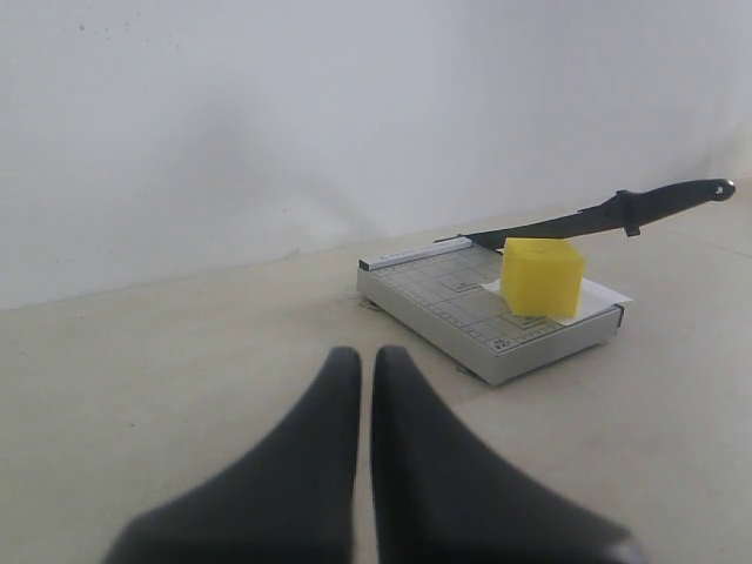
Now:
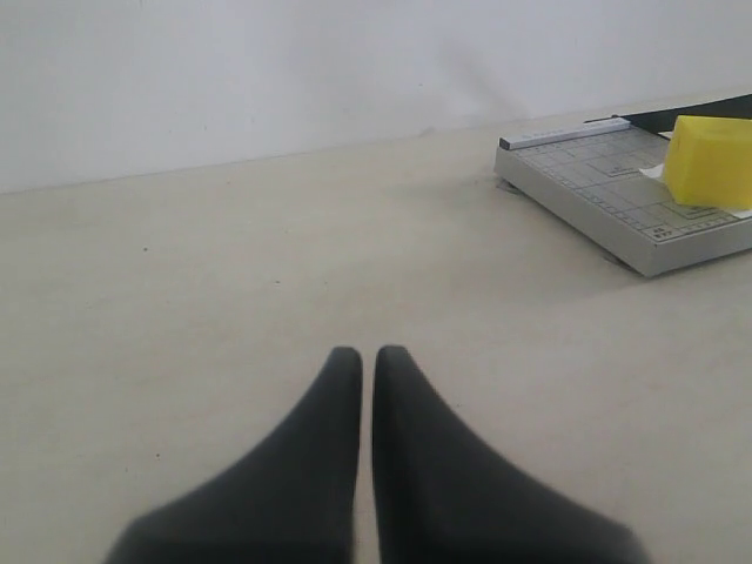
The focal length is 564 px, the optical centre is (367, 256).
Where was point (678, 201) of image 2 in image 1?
[514, 312]
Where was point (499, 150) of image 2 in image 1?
[360, 271]
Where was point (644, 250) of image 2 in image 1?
[489, 361]
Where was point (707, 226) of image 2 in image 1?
[539, 334]
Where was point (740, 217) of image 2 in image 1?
[565, 325]
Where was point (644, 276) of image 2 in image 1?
[491, 385]
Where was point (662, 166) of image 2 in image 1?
[499, 280]
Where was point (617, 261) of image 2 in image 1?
[469, 371]
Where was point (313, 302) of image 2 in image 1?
[171, 444]
